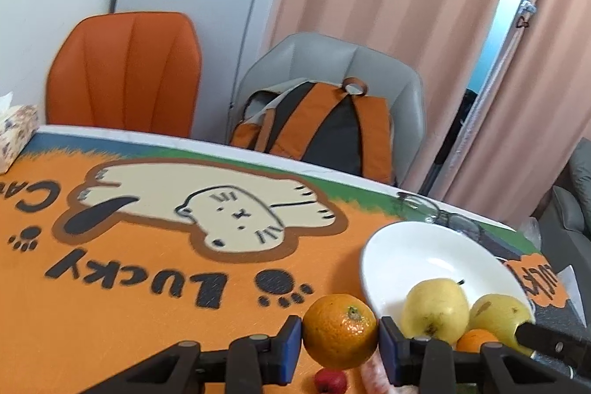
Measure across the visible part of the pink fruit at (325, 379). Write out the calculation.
Actual size ≈ 2.5 cm
Edge pixels: (314, 376), (347, 387)
Size in pixels = √((347 - 314)² + (387 - 376)²) = 35 px
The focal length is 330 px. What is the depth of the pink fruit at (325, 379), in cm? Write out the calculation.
Distance from the camera = focal length × actual size / size in pixels = 330 × 2.5 / 35 = 23.6 cm
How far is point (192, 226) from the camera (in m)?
0.312
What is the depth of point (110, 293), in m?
0.224
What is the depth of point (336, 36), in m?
1.215
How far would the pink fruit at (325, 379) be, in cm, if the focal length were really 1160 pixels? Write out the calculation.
Distance from the camera = focal length × actual size / size in pixels = 1160 × 2.5 / 35 = 82.9 cm
